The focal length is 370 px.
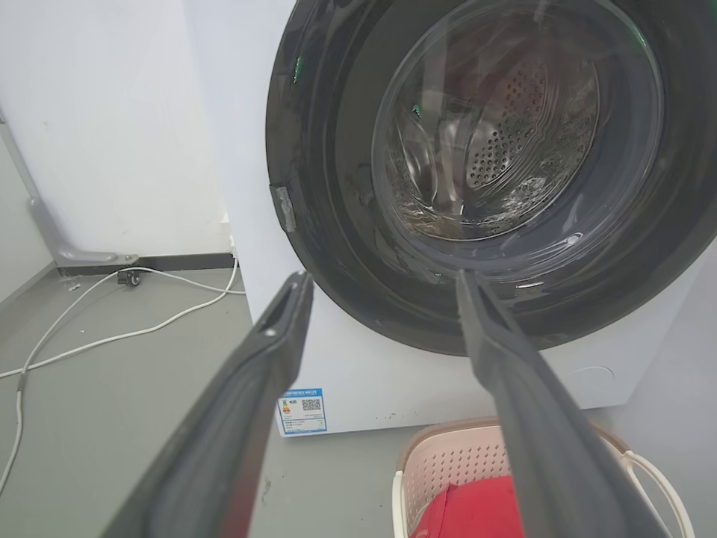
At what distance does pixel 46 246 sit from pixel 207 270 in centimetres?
43.9

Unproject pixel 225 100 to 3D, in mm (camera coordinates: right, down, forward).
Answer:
(-122, -155, 341)

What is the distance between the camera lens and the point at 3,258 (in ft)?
3.205

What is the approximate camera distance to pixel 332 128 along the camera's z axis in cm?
33.9

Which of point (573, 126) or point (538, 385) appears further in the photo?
point (573, 126)

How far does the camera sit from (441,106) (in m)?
0.387

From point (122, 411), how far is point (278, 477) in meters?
0.371

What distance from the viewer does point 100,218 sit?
1094 mm

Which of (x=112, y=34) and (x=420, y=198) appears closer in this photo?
(x=420, y=198)

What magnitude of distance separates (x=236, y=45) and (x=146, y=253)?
1.021 m

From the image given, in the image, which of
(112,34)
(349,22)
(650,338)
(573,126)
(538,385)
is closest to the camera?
(538,385)

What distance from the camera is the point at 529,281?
17.70 inches

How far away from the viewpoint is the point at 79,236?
3.697 feet

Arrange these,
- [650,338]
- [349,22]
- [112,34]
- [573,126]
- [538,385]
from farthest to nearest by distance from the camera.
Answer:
[112,34], [650,338], [573,126], [349,22], [538,385]

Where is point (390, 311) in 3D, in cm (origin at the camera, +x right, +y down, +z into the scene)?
(4.0, 5.3, 45.0)

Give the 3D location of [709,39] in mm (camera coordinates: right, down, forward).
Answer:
(322, -213, 287)

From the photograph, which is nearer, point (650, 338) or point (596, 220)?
point (596, 220)

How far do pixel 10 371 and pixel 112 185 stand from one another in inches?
19.93

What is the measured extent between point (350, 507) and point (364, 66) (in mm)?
602

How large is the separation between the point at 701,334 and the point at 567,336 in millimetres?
646

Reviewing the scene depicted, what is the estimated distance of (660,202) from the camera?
37.8 centimetres

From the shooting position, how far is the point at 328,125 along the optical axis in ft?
1.104

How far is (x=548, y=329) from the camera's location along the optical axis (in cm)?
45.8
